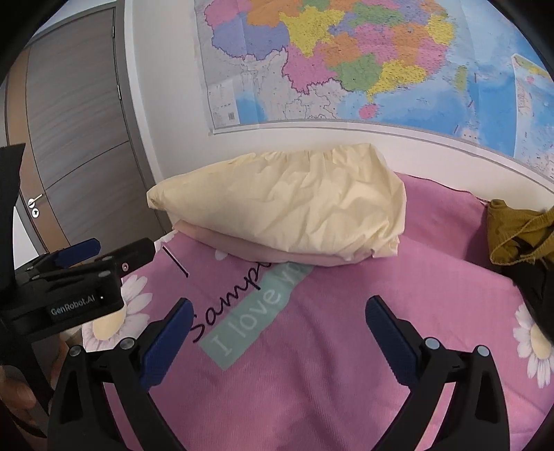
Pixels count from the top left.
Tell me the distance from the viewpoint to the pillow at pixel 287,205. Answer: 25.4 centimetres
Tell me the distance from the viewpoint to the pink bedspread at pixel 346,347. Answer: 17.8 centimetres
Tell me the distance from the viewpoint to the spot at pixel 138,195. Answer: 107.4 centimetres
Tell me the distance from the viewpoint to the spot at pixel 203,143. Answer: 67.0 centimetres
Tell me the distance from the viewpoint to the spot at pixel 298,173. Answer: 28.3 centimetres
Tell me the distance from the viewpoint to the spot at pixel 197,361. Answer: 18.5 centimetres
